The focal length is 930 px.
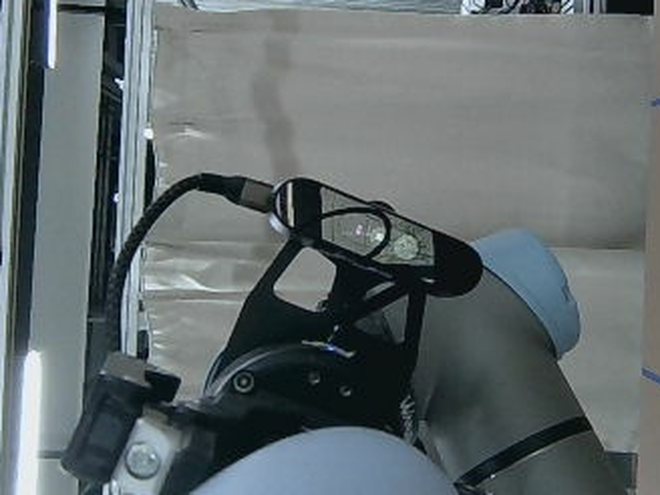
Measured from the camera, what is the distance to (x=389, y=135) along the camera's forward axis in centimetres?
188.7

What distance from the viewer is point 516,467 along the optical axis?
17.37 inches

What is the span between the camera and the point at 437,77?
187.7 centimetres

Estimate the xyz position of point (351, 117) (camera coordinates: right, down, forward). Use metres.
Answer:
(0.044, -0.266, 1.896)

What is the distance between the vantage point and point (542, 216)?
1.85 m

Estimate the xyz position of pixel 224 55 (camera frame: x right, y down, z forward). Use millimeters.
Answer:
(-215, -395, 1923)

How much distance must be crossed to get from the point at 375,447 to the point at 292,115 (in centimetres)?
175.9

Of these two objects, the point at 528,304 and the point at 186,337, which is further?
the point at 186,337

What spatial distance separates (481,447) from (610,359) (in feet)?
4.62

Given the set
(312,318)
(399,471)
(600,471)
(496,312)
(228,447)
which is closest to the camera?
(399,471)

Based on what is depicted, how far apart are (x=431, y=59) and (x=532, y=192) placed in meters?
0.34

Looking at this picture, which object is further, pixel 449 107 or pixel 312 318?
pixel 449 107

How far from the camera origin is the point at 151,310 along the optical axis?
1.98m

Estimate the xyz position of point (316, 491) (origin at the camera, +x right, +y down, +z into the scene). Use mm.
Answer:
(-2, 39, 152)

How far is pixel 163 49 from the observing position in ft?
6.29

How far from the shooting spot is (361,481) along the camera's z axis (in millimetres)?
158

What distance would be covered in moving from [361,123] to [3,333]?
0.83 m

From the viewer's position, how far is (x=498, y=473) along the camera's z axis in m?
0.44

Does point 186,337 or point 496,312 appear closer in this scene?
point 496,312

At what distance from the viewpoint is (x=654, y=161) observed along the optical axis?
4.385 feet

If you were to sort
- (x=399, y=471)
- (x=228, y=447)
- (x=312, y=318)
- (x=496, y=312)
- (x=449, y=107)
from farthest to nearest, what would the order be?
(x=449, y=107) → (x=496, y=312) → (x=312, y=318) → (x=228, y=447) → (x=399, y=471)

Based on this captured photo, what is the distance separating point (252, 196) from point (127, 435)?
0.11 meters

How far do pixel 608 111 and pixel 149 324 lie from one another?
1044mm
